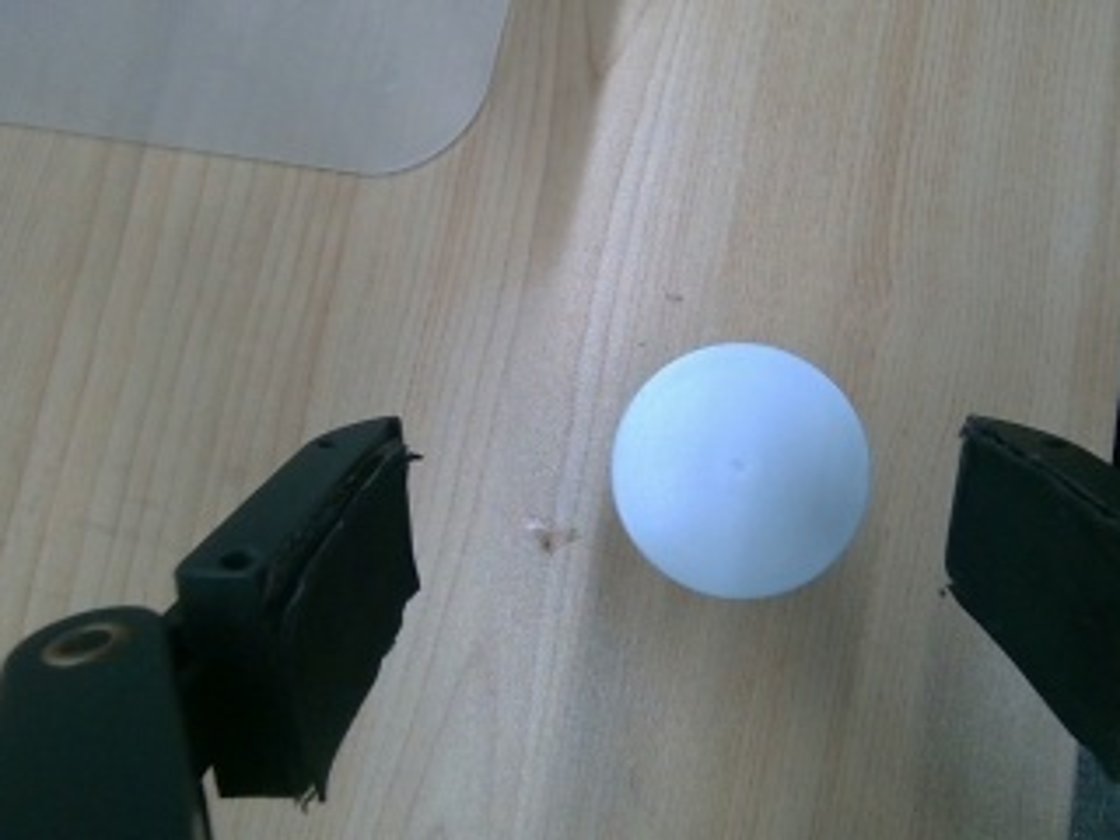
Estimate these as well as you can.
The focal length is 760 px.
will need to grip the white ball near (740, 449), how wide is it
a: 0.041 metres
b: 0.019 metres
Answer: a
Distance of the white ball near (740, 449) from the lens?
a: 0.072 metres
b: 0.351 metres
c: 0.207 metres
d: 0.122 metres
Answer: d
